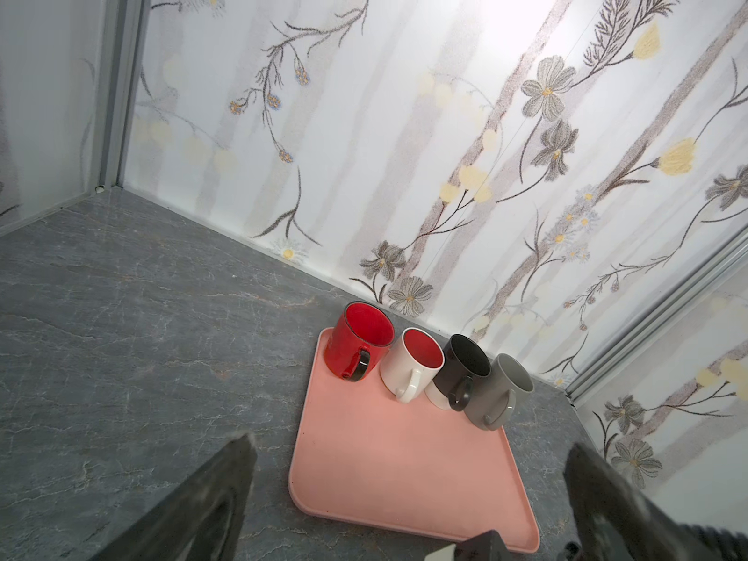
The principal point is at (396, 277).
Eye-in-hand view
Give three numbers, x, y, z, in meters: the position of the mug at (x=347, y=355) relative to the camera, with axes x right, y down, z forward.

(-0.090, 0.107, 0.457)

